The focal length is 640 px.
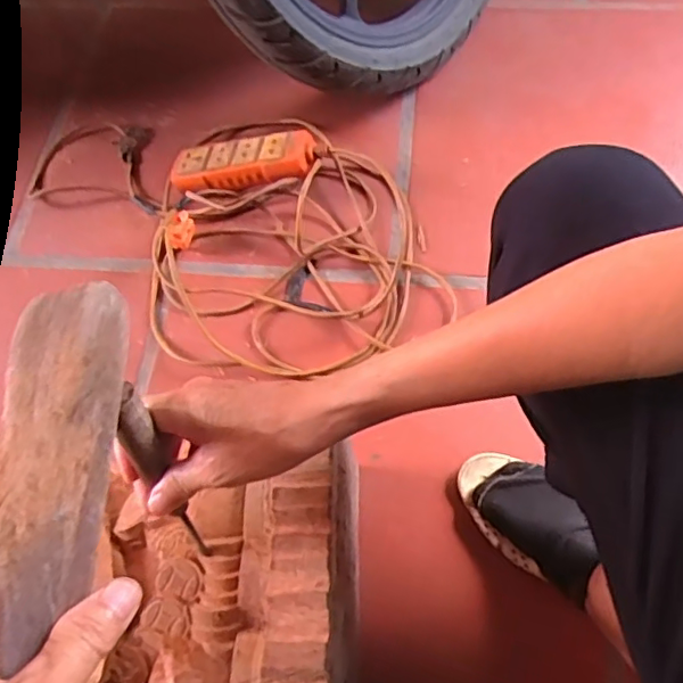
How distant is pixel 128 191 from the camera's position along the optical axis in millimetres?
862

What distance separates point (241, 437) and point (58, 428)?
0.309 feet

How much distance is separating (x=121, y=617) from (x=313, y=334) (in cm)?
51.6

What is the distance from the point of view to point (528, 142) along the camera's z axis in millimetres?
868

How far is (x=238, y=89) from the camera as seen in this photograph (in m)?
0.907

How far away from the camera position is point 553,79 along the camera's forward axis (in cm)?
91.8

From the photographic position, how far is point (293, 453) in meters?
0.347

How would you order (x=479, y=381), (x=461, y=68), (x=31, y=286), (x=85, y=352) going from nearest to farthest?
(x=85, y=352), (x=479, y=381), (x=31, y=286), (x=461, y=68)

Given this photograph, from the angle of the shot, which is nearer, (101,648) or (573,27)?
(101,648)

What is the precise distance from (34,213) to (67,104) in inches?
7.92

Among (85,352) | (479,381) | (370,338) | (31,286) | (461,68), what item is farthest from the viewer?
(461,68)

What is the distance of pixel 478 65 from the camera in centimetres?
93.7

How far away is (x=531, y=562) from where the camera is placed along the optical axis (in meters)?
0.597

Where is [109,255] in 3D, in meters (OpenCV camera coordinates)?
(-0.300, -0.111, 0.825)

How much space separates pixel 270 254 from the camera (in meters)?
0.810

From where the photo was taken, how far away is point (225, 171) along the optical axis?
2.611 ft

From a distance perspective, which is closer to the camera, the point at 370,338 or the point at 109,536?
the point at 109,536

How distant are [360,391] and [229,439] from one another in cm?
7.7

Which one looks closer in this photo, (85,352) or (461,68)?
(85,352)

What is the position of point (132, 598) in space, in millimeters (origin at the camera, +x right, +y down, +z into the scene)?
(-86, 105, 261)

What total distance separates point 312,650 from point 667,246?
0.317m

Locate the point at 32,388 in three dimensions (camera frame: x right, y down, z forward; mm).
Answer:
(-146, 22, 300)

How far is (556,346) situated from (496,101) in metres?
0.685
